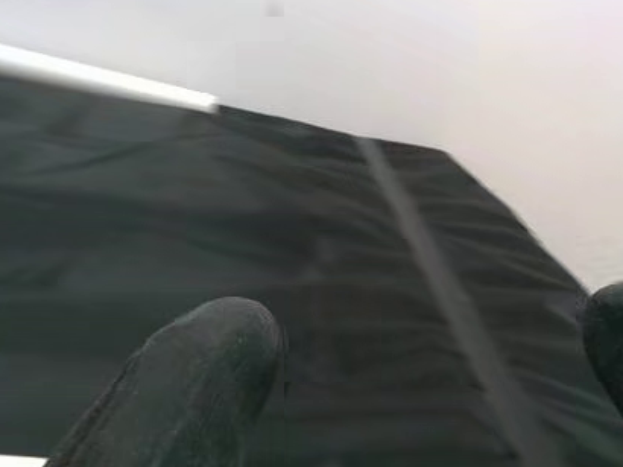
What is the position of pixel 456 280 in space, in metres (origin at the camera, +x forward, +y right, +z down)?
(0.368, 0.089, 0.029)

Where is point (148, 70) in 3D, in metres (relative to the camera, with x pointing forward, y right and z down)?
(0.642, -0.162, -0.162)

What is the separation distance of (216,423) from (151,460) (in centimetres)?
1.1

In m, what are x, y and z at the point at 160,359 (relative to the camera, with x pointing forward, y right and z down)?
(0.073, -0.017, 0.015)

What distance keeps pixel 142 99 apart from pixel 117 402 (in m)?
0.579

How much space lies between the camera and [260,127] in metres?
0.616

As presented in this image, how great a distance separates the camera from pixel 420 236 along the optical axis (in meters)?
0.432

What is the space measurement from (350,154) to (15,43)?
0.333m

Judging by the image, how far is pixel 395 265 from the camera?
371 millimetres

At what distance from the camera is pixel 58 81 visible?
598 millimetres

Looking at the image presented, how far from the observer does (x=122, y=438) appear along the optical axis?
0.063 m

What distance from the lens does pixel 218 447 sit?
70 mm

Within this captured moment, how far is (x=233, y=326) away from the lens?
8.5 cm

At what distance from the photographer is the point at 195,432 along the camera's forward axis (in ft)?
0.218

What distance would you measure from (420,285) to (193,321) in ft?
0.914

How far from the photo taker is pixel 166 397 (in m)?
0.067

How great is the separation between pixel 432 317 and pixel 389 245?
9.6 cm
